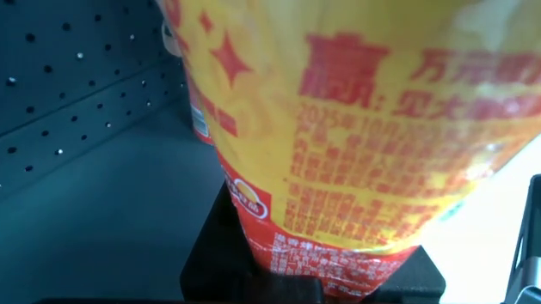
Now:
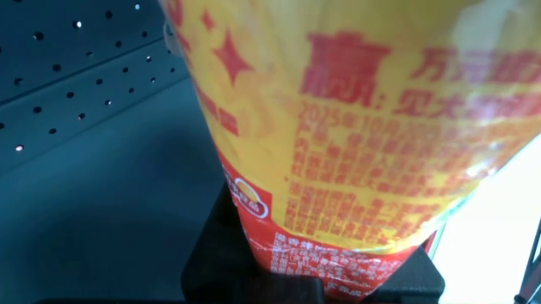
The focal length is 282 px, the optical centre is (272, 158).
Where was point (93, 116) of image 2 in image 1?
[94, 137]
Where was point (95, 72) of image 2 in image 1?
[96, 98]
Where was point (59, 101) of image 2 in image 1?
[65, 125]
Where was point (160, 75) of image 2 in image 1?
[154, 97]
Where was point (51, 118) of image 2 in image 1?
[57, 140]
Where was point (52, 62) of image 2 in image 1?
[58, 91]
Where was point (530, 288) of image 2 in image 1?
[515, 291]
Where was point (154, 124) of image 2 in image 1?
[150, 142]
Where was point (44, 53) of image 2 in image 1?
[51, 84]
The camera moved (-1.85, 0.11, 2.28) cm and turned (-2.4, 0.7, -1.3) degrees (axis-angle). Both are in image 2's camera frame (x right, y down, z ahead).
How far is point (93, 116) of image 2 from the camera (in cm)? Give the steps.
Match in image 1: (94, 137)
Lens distortion: small
Without the rotation = (94, 137) rotated by (2.4, -0.7, 1.3) degrees = (89, 121)
Parallax in y = 121 - 116 = 5 px, too small to triangulate
Depth by eye: about 24.4 cm
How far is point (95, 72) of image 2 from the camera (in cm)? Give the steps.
Match in image 1: (96, 98)
Lens distortion: small
Without the rotation = (96, 98) rotated by (2.4, -0.7, 1.3) degrees = (91, 81)
Parallax in y = 81 - 72 = 9 px, too small to triangulate
Depth by eye: about 22.4 cm
